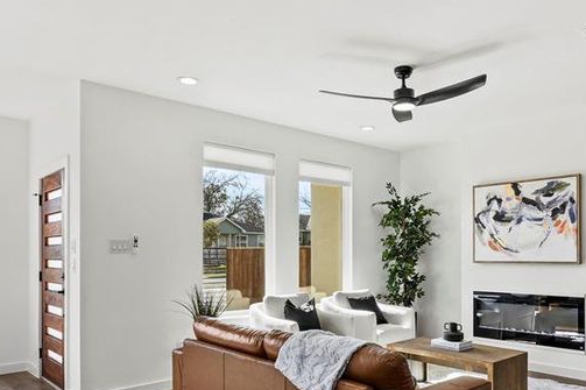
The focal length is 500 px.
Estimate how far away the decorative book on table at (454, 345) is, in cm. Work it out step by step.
Edges: (430, 342), (472, 346)
Real size ~ 37.1 cm
Apparent size = sqrt((472 - 430)**2 + (346 - 342)**2) = 42 px
Depth = focal length * real size / apparent size = 500 * 37.1 / 42 = 441.7 cm
